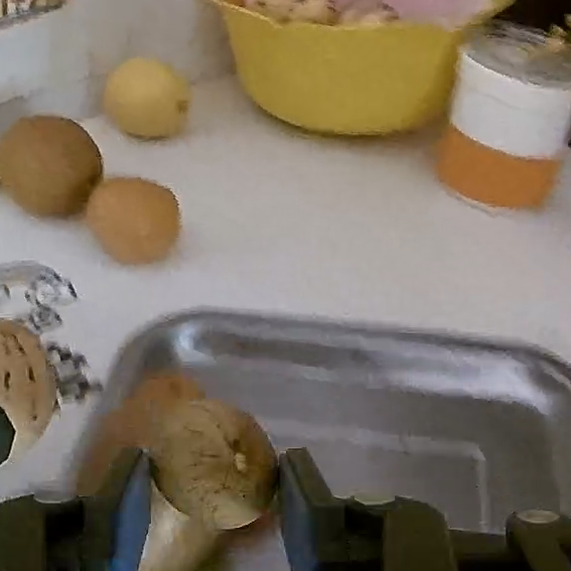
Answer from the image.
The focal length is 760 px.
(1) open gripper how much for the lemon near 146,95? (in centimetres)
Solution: 5.7 cm, roughly.
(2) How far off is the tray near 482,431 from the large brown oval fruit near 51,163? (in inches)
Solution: Somewhere around 10.0 in.
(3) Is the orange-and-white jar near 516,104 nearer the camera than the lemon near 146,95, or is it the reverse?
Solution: Pretty sure it's the orange-and-white jar.
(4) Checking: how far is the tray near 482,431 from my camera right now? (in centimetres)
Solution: Somewhere near 30.1 cm.
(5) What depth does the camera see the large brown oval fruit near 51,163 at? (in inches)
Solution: The camera is 15.5 in from the large brown oval fruit near 51,163.
